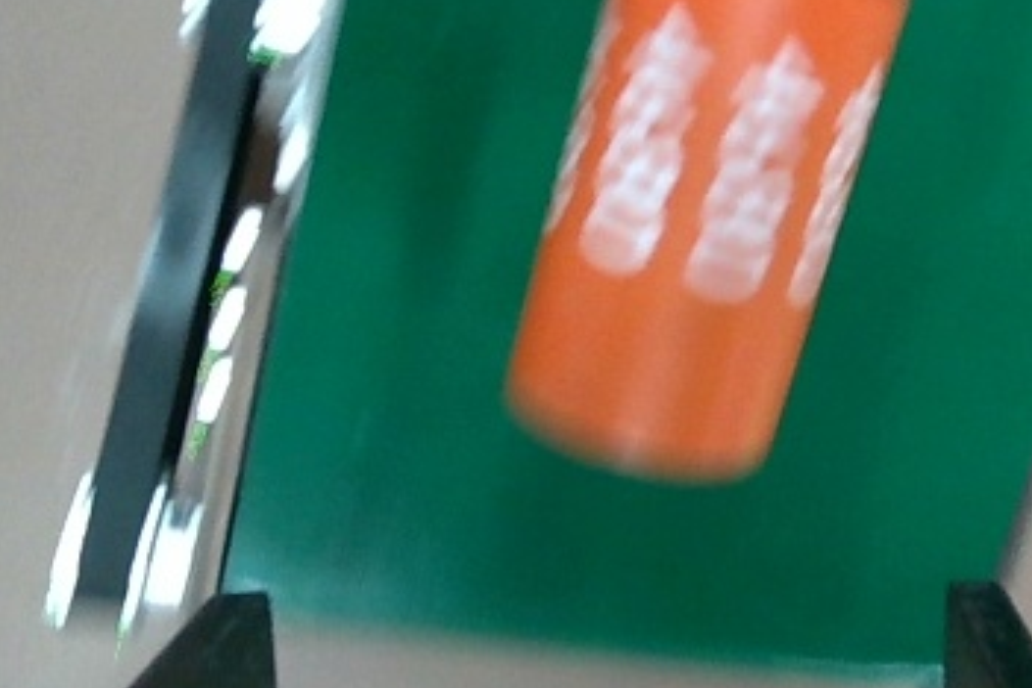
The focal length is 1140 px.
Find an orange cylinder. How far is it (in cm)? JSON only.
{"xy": [748, 30], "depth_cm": 15.7}
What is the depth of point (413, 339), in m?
0.202
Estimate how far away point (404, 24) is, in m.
0.189
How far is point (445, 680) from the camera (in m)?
0.294
